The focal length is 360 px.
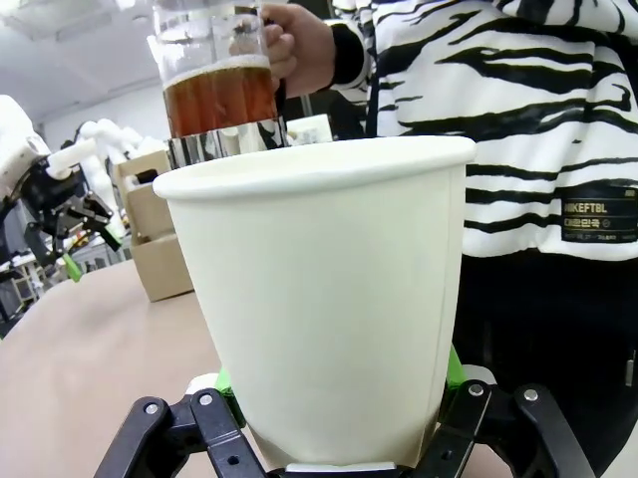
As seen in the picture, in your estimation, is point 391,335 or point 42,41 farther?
point 42,41

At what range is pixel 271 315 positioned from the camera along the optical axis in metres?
0.070

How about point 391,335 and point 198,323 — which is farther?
point 198,323

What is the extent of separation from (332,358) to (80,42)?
4191 millimetres

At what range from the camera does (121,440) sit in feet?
0.246

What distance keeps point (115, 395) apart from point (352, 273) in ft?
1.142

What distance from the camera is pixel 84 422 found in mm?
262

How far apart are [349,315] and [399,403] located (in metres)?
0.032

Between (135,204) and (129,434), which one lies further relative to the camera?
(135,204)

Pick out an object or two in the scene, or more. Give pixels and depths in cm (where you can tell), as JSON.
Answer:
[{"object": "cup", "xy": [329, 299], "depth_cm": 6.7}, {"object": "drink", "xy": [219, 94]}]

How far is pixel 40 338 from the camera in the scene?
461 millimetres

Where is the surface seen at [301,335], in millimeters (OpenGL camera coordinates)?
(-3, -17, -71)

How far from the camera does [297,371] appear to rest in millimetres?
75

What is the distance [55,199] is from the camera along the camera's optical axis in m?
0.403

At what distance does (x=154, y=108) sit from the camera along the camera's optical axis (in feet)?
18.013

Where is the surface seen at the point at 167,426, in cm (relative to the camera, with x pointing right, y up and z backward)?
(-4.2, -5.0, -8.7)

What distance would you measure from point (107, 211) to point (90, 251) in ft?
5.675

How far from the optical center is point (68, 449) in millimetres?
227
